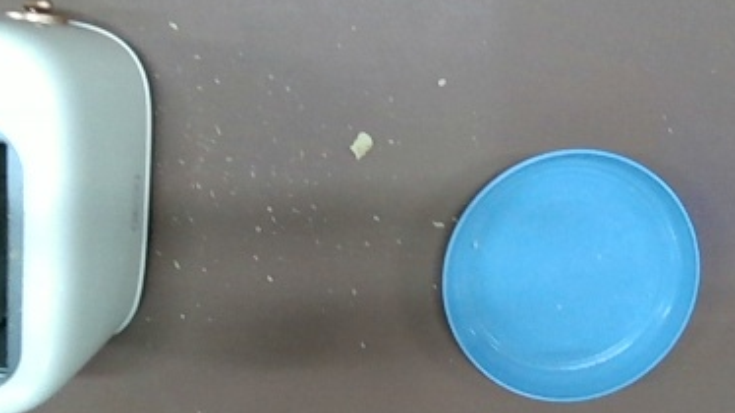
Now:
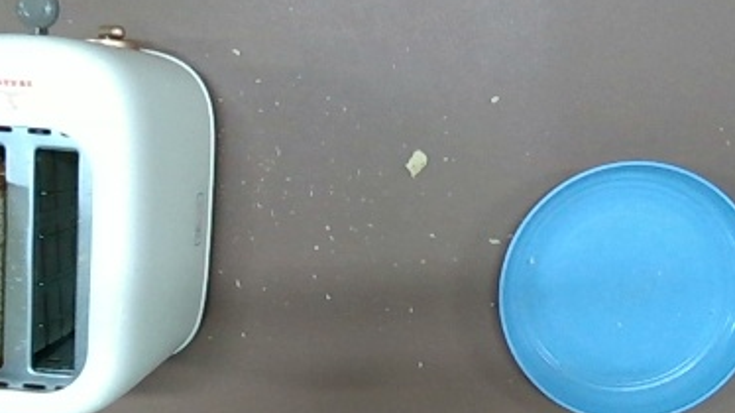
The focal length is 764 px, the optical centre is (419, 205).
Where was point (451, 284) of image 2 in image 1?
[394, 266]
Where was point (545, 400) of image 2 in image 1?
[485, 379]
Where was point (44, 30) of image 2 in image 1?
out of view
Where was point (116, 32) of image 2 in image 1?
[43, 5]
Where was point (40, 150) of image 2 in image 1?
out of view
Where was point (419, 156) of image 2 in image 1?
[364, 138]
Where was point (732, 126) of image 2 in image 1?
[674, 115]
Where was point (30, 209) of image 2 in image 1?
out of view
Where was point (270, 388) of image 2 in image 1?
[210, 369]
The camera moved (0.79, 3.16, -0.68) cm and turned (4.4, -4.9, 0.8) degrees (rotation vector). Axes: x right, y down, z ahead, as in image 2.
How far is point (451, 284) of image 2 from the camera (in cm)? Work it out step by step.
In image 1: (394, 266)
Lens distortion: small
Without the rotation = (394, 266) rotated by (-4.4, 4.9, -0.8) degrees = (461, 326)
Parallax in y = 326 - 284 = 42 px
Pixels from centre = 326 - 205 = 121 px
Depth = (focal length * move down - pixels from centre * move ahead) / parallax = (764 * 3.16 - 121 * (-0.68)) / 42 = (2414.24 - (-82.28)) / 42 = 2496.52 / 42 = 59.4 cm
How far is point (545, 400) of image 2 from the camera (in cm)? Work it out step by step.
In image 1: (485, 379)
Lens distortion: small
Without the rotation = (485, 379) rotated by (-4.4, 4.9, -0.8) degrees = (557, 443)
Parallax in y = 443 - 400 = 43 px
Pixels from centre = 443 - 205 = 238 px
Depth = (focal length * move down - pixels from centre * move ahead) / parallax = (764 * 3.16 - 238 * (-0.68)) / 43 = (2414.24 - (-161.84)) / 43 = 2576.08 / 43 = 59.9 cm
